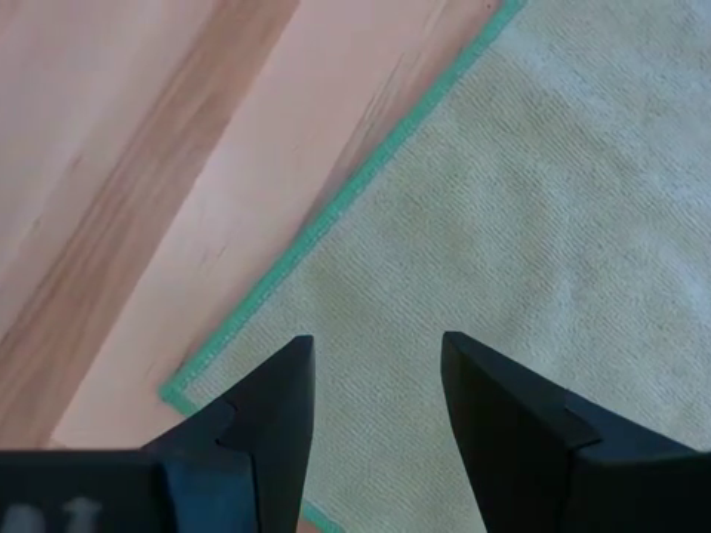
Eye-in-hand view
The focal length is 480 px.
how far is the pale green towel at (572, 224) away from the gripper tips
Around 14 centimeters, I'd say.

